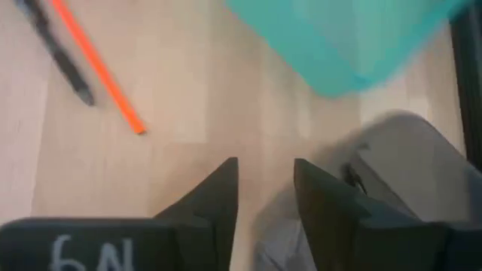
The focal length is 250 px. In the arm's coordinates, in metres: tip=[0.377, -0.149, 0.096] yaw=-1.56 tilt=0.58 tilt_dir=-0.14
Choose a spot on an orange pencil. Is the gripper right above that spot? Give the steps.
Orange pencil: at (80, 38)
Spot straight below the gripper: (241, 181)
Gap right in the image ≈ -0.148 m
Gap up in the image ≈ 0.127 m
Image right, in the arm's axes = (cos(yaw), sin(yaw)) = (cos(-1.56), sin(-1.56)) = (0.011, -1.000)
Image up, in the arm's axes = (-sin(yaw), cos(yaw)) = (1.000, 0.011)
Move = gap right × image right + gap up × image up = -0.148 × (0.011, -1.000) + 0.127 × (1.000, 0.011) = (0.125, 0.149) m
New position = tip + move = (0.377, -0.149) + (0.125, 0.149) = (0.502, 0.000) m
Length of the move = √(0.125² + 0.149²) = 0.194 m
Lined up (within 0.02 m)? 0.194 ≥ 0.02, so no
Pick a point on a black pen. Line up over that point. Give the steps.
Black pen: at (79, 86)
Spot straight below the gripper: (241, 181)
Gap right in the image ≈ -0.141 m
Gap up in the image ≈ 0.080 m
Image right, in the arm's axes = (cos(yaw), sin(yaw)) = (cos(-1.56), sin(-1.56)) = (0.011, -1.000)
Image up, in the arm's axes = (-sin(yaw), cos(yaw)) = (1.000, 0.011)
Move = gap right × image right + gap up × image up = -0.141 × (0.011, -1.000) + 0.080 × (1.000, 0.011) = (0.078, 0.142) m
New position = tip + move = (0.377, -0.149) + (0.078, 0.142) = (0.455, -0.007) m
Length of the move = √(0.078² + 0.142²) = 0.162 m
Already lined up (within 0.02 m)? 0.162 ≥ 0.02, so no
